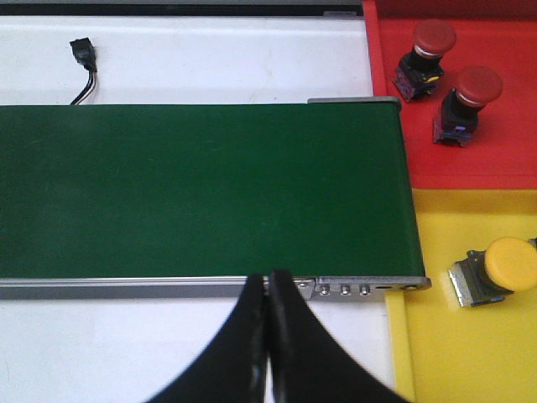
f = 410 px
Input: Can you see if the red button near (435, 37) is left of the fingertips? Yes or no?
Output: no
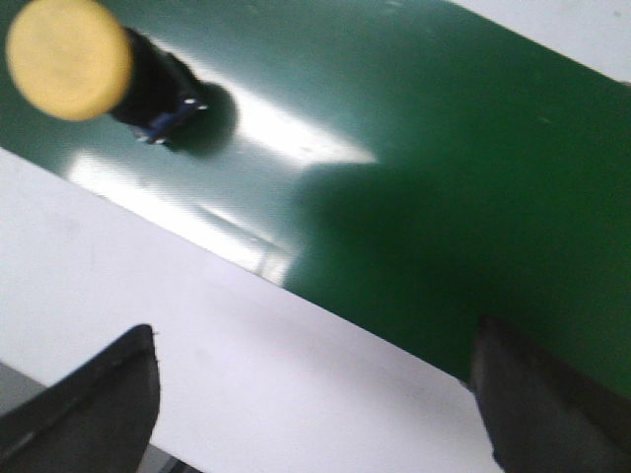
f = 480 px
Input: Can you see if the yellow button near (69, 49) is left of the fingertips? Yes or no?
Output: yes
